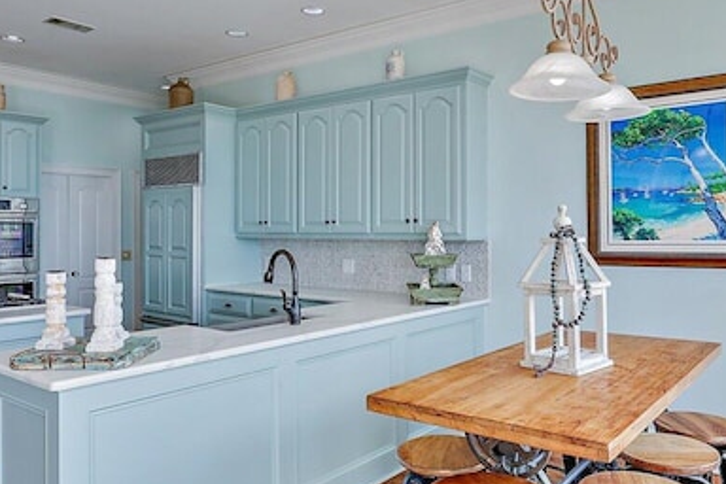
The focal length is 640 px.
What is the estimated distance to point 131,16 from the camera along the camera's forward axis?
14.5 ft

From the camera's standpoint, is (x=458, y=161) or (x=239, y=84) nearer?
(x=458, y=161)

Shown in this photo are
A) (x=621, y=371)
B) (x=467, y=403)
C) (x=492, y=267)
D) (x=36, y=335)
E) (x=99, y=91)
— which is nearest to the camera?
(x=467, y=403)

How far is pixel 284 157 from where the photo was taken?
494 centimetres

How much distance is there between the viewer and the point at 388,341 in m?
3.25

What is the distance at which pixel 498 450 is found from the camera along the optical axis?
6.29ft

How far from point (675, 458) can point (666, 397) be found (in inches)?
11.3

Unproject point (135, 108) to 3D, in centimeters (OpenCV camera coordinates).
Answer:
(-234, -138, 675)

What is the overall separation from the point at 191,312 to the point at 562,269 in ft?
11.9

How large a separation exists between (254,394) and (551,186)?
86.2 inches

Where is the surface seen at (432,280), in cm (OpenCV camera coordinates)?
(43, 24, 390)

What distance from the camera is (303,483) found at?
9.25 feet

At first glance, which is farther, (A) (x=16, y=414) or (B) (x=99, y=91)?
(B) (x=99, y=91)

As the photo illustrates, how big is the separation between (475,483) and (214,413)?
1069mm

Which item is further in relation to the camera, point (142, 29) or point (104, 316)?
point (142, 29)

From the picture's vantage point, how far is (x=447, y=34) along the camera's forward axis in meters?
4.27

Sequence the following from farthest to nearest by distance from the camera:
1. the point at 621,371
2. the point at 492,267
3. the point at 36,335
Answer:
the point at 492,267 → the point at 36,335 → the point at 621,371

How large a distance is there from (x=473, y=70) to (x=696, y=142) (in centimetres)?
137

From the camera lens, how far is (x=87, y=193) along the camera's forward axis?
6408 mm

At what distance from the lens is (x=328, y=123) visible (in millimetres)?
4638

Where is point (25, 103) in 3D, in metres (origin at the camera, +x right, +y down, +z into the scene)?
(-3.03, -1.26, 5.96)

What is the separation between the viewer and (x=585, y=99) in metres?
2.13

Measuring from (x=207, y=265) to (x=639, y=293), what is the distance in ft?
10.7
